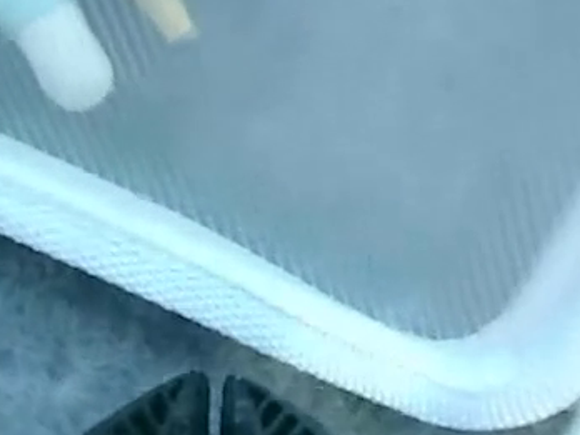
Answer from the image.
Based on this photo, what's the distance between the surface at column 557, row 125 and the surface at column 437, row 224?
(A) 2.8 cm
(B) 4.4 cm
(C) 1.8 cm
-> A
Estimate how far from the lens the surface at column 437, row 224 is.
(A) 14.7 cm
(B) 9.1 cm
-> A
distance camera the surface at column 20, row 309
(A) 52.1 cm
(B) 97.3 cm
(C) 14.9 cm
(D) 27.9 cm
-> C
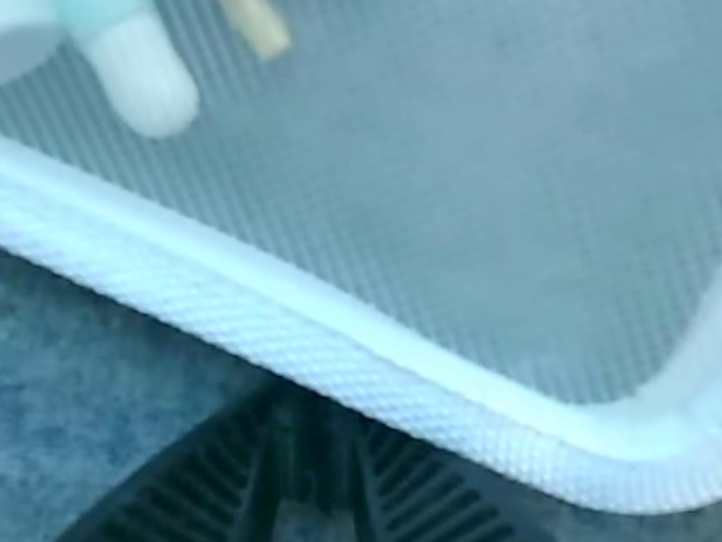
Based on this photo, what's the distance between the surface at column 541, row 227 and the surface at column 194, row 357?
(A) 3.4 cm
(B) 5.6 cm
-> B
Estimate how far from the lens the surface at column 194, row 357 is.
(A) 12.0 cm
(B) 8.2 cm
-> A
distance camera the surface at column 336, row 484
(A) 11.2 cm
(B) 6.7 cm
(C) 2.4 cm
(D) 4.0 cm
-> A
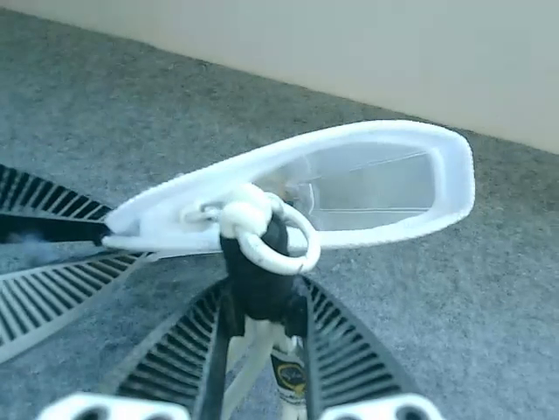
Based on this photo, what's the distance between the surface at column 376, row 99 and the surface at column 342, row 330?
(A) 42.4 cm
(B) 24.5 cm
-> A
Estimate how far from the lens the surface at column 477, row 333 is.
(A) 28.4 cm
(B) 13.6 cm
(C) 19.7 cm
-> A
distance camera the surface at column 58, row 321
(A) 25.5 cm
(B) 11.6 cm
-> B
